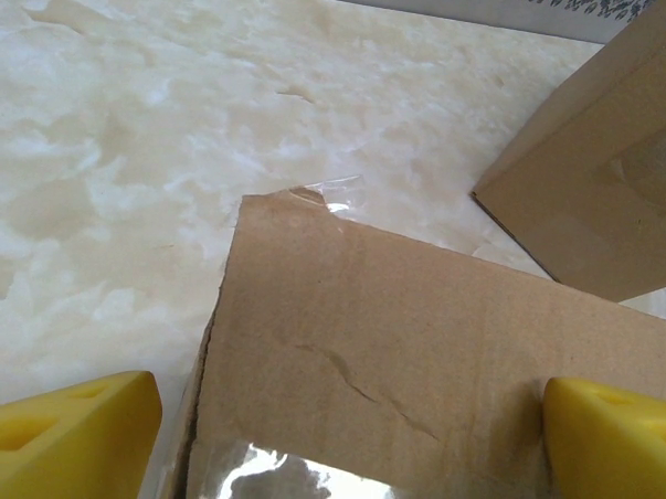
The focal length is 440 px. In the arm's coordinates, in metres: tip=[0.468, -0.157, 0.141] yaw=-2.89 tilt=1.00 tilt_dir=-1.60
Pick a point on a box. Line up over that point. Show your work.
Box: pixel (598, 187)
Spot straight below the gripper: (349, 396)
Offset right in the image ≈ 0.196 m
Offset up in the image ≈ 0.146 m
Image right, in the arm's axes = (cos(yaw), sin(yaw)) = (cos(-2.89), sin(-2.89)) = (-0.969, -0.249)
Image up, in the arm's axes = (-sin(yaw), cos(yaw)) = (0.249, -0.969)
Move = offset right · image right + offset up · image up = 0.196 · (-0.969, -0.249) + 0.146 · (0.249, -0.969) = (-0.154, -0.190) m
Goal = tip + move = (0.468, -0.157) + (-0.154, -0.190) = (0.314, -0.347) m
Length of the move = √((-0.154)² + (-0.190)²) = 0.245 m
Already lined up (within 0.02 m)? 0.245 ≥ 0.02, so no
